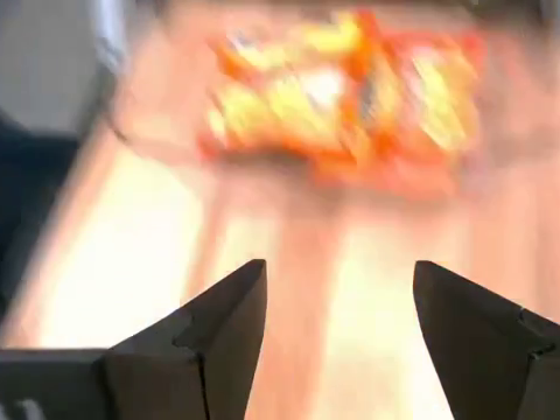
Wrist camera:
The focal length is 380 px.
depth at the spot at pixel (554, 310) - 0.228 m.
range to the spot at pixel (505, 289) - 0.239 m.
distance camera to the orange packet near (343, 99) - 0.243 m.
the spot at pixel (149, 293) camera distance - 0.283 m.
the spot at pixel (198, 334) depth - 0.064 m.
depth reading for the spot at pixel (44, 264) - 0.307 m.
estimated depth of the spot at pixel (449, 188) - 0.269 m.
